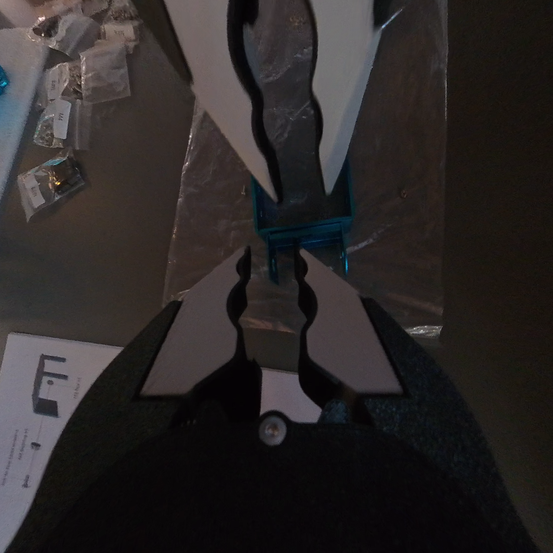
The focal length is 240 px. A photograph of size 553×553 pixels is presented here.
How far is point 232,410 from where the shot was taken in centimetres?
14.8

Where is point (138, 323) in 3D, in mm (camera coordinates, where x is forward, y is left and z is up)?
(172, 97, -34)

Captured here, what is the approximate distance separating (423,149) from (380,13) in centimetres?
9.7

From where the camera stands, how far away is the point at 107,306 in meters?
0.178

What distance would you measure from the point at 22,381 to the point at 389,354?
0.832ft

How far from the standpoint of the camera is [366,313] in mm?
88

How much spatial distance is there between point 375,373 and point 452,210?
12.7 centimetres

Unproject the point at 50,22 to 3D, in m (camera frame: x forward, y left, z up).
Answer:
(0.220, 0.207, 0.232)

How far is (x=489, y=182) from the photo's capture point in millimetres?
142

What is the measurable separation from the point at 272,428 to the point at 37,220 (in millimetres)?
259

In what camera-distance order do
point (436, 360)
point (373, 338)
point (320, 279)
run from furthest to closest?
point (436, 360)
point (320, 279)
point (373, 338)

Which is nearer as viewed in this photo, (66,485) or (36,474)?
(66,485)

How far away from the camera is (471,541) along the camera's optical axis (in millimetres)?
39

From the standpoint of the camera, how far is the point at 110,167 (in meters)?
0.195

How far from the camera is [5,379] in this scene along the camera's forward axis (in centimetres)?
18.5

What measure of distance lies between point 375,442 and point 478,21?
0.826 feet

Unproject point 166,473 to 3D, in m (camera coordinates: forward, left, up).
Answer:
(0.046, 0.020, -0.037)

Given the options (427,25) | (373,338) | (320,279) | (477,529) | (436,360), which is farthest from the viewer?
(427,25)

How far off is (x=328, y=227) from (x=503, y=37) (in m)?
0.169

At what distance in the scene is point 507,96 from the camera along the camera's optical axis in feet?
0.481

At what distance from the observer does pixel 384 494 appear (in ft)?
0.143

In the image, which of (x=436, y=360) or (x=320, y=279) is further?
(x=436, y=360)

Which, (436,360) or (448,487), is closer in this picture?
(448,487)
